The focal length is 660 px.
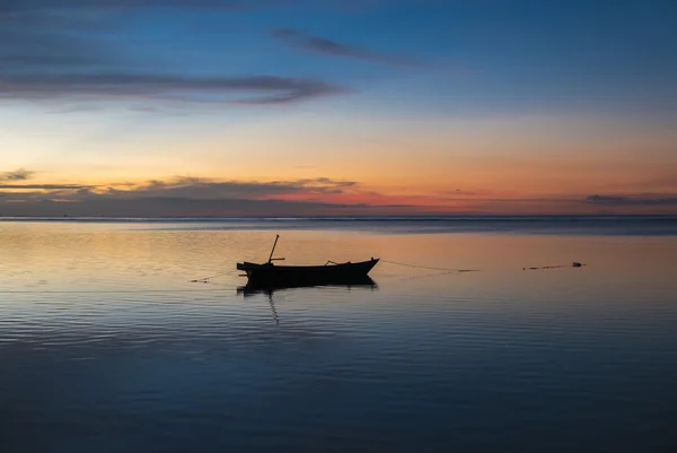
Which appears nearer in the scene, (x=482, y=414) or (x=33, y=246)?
(x=482, y=414)

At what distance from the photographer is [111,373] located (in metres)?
15.2

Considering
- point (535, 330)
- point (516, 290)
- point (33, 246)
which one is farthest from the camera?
point (33, 246)

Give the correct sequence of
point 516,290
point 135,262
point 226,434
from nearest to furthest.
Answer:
1. point 226,434
2. point 516,290
3. point 135,262

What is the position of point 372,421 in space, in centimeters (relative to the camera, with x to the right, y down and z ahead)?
(62, 350, 1178)

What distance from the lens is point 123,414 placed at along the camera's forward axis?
482 inches

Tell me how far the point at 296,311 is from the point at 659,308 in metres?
13.4

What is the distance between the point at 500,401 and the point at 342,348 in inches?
222

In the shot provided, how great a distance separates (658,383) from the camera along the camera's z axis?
560 inches

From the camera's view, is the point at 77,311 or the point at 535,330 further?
the point at 77,311

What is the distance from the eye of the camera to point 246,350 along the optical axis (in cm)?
1761

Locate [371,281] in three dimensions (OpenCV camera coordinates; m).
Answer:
(1.76, 2.93, 34.81)

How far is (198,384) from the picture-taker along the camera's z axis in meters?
14.2

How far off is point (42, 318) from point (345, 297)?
12071 millimetres

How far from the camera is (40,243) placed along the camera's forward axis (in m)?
69.2

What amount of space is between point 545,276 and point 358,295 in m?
12.6

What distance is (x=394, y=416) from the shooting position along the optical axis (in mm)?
12047

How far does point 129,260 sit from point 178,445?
39042mm

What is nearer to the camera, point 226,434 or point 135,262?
point 226,434

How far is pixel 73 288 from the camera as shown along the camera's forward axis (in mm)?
30703

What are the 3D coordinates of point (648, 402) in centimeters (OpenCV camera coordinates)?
(604, 343, 1283)

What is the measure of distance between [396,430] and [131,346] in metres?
9.53

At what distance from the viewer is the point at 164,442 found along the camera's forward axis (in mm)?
10898
